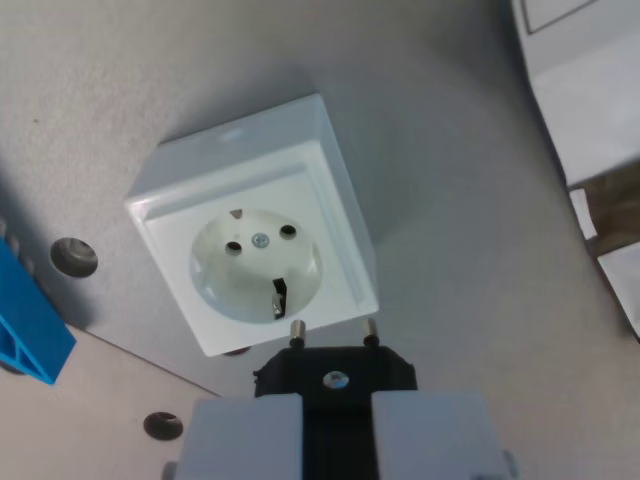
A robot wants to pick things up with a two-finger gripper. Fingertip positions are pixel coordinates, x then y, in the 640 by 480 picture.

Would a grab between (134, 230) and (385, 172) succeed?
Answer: Yes

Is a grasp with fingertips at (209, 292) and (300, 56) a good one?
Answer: No

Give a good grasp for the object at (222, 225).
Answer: [[146, 252], [393, 196]]

